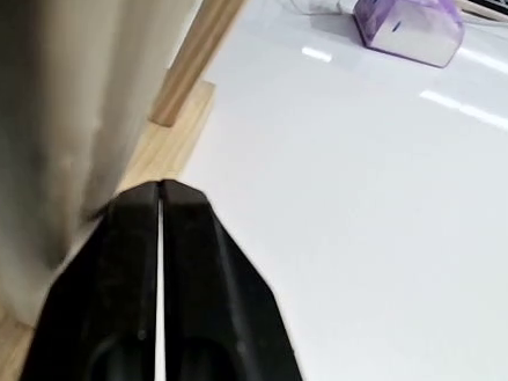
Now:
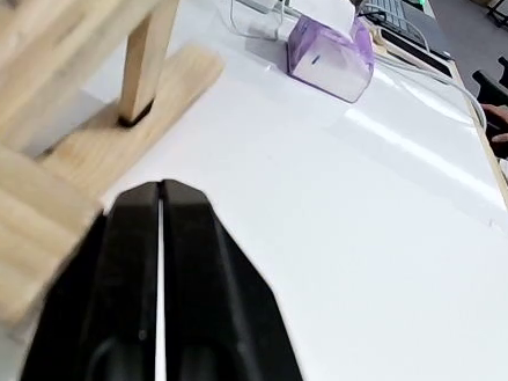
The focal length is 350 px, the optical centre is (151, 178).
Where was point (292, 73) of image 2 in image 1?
[369, 44]
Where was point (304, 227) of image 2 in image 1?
[436, 207]
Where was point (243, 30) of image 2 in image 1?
[305, 9]
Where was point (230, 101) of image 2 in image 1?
[314, 83]
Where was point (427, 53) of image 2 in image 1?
[503, 5]
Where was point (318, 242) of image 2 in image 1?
[456, 222]
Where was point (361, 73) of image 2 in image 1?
[451, 34]
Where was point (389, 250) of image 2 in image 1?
out of view
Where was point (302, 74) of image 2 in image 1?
[381, 44]
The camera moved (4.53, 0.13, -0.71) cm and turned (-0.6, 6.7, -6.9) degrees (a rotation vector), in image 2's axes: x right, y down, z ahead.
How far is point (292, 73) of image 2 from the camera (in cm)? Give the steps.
In image 1: (369, 44)
Lens distortion: small
Corrected for the turn = (369, 44) rotated by (0.6, -6.7, 6.9) degrees = (330, 72)
Disparity in x = 330 − 292 = 38 px
Pixels from centre = 330 − 151 = 179 px
Depth = (focal length × move right − pixels from centre × move ahead) ÷ disparity = (350 × 4.53 − 179 × (-0.71)) ÷ 38 = (1585.5 − (-127.09)) ÷ 38 = 1712.59 ÷ 38 = 45.1 cm
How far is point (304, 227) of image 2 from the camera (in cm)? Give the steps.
In image 1: (436, 207)
Lens distortion: small
Corrected for the turn = (436, 207) rotated by (0.6, -6.7, 6.9) degrees = (369, 230)
Disparity in x = 369 − 304 = 65 px
Pixels from centre = 369 − 151 = 218 px
Depth = (focal length × move right − pixels from centre × move ahead) ÷ disparity = (350 × 4.53 − 218 × (-0.71)) ÷ 65 = (1585.5 − (-154.78)) ÷ 65 = 1740.28 ÷ 65 = 26.8 cm
